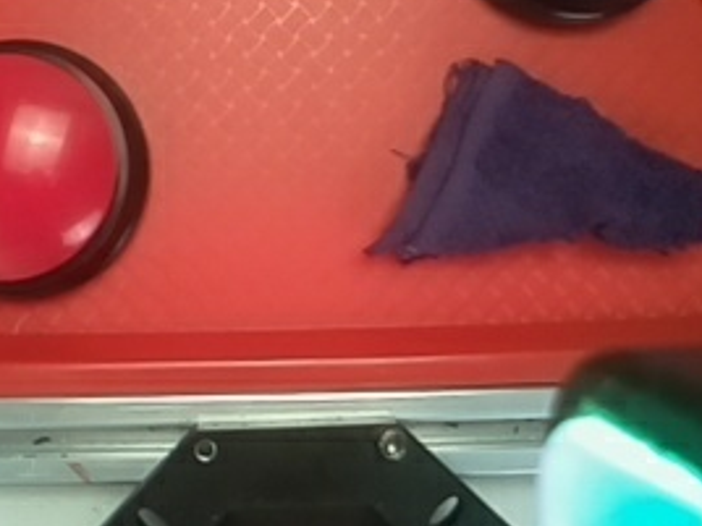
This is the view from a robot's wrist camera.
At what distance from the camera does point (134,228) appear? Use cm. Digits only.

27.9

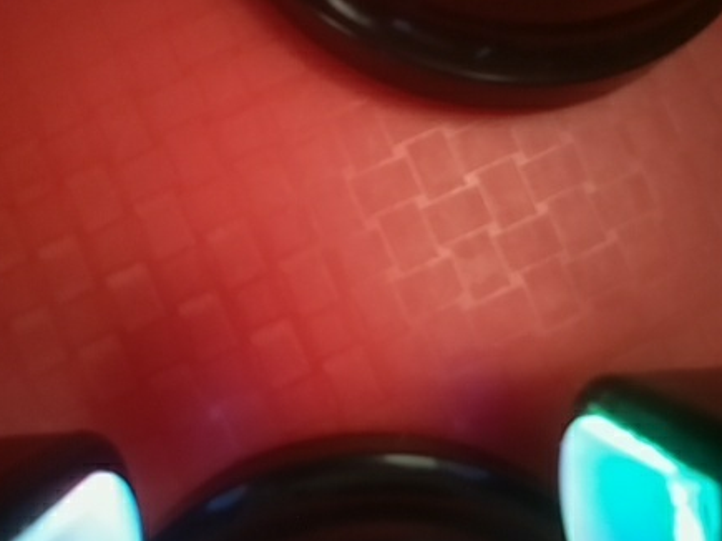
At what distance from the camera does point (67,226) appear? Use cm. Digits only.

7.8

